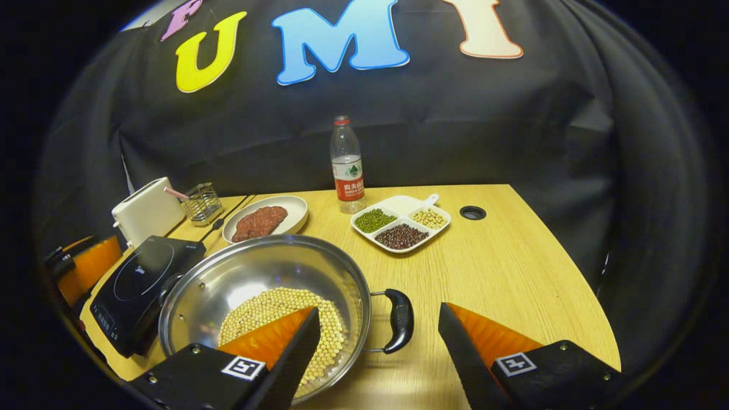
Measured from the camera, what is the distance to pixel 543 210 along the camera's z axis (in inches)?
20.49

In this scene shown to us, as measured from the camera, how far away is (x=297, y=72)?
494 millimetres

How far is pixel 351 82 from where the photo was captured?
1.625ft

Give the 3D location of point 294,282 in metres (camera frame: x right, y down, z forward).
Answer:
(-0.100, 0.123, 0.298)

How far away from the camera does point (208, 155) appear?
2.128ft

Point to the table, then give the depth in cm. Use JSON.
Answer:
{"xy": [511, 275], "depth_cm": 26.8}

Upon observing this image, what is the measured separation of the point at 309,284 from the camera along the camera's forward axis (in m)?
0.291

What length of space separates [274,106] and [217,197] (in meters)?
0.337

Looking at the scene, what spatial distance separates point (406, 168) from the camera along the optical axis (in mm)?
578

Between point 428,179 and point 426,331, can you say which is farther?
point 428,179

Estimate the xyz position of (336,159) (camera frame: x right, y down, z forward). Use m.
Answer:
(-0.058, -0.104, 0.456)

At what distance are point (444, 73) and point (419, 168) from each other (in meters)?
0.286

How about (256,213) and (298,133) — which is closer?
(256,213)

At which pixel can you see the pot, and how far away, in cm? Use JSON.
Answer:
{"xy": [266, 297], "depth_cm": 28.0}

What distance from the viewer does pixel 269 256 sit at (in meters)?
0.321

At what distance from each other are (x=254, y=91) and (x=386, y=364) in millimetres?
737

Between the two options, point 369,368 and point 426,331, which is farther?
point 426,331

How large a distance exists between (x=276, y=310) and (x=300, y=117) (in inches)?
20.40

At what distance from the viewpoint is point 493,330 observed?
0.089 m
